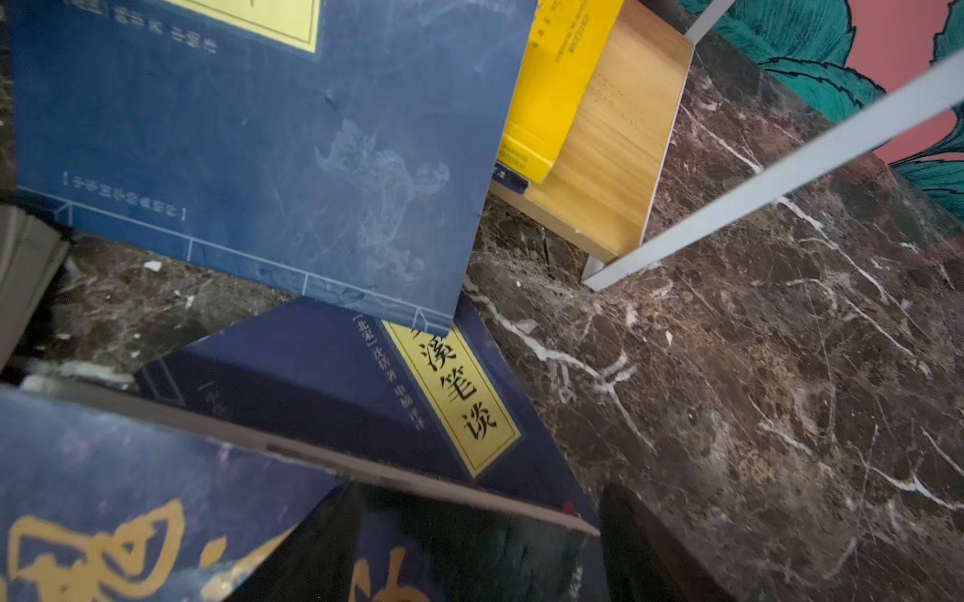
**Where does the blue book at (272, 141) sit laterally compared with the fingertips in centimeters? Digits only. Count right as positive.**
-8.0

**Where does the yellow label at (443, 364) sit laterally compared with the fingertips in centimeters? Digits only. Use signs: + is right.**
-1.4

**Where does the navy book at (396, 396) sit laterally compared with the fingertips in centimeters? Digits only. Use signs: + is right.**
-3.4

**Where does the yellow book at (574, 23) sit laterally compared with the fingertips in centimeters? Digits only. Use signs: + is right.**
+5.1

